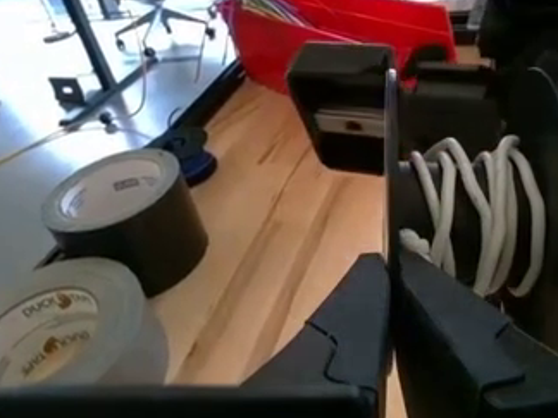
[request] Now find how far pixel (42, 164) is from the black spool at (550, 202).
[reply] 271.8cm
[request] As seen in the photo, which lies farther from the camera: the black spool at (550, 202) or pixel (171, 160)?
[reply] Pixel (171, 160)
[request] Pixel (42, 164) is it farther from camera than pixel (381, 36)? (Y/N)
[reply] Y
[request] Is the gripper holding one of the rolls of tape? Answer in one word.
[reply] No
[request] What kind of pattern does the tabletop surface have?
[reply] Wood grain with darker streaks
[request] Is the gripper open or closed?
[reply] The gripper looks closed, with its two black fingers close together.
